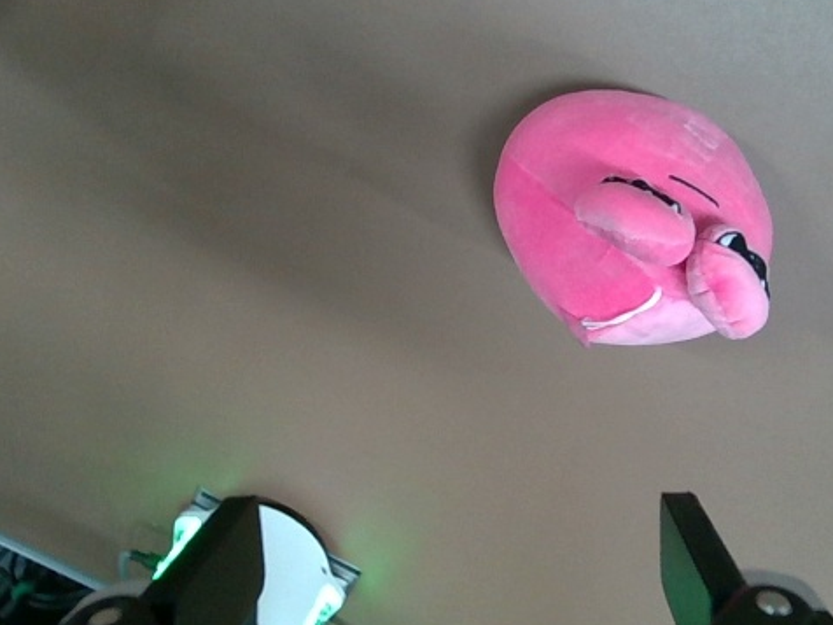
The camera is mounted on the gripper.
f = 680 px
Does a 300 mm opening suffice to grasp the pink plush toy across its width? Answer yes or no. yes
the depth at the pink plush toy (millimeters)? Just the number. 320
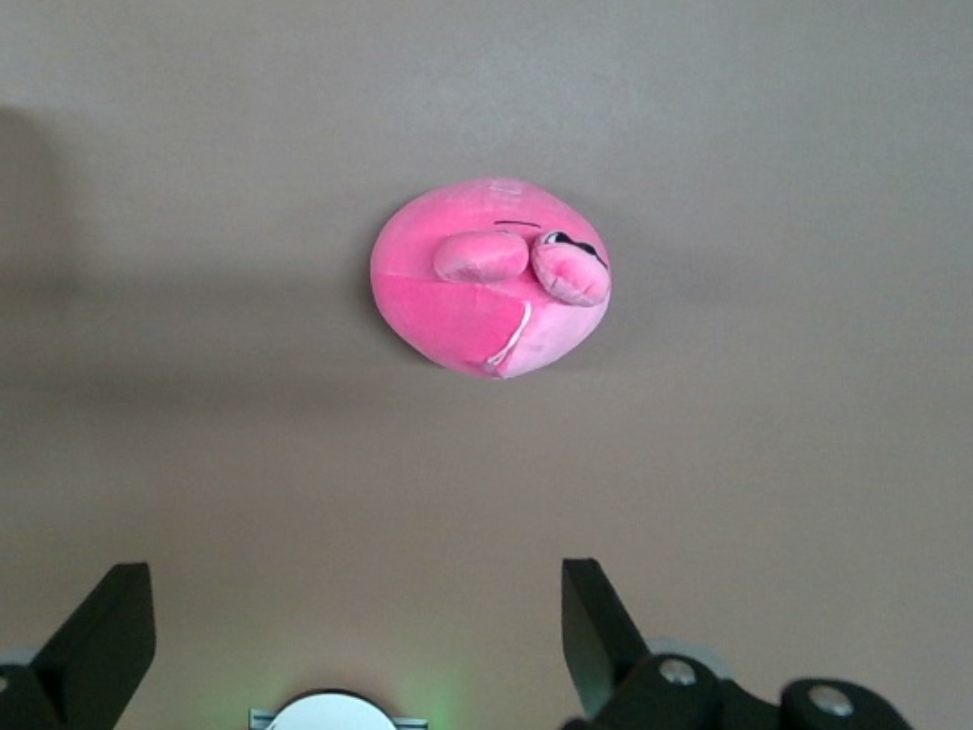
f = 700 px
the depth at the pink plush toy (millimeters)? Just the number. 438
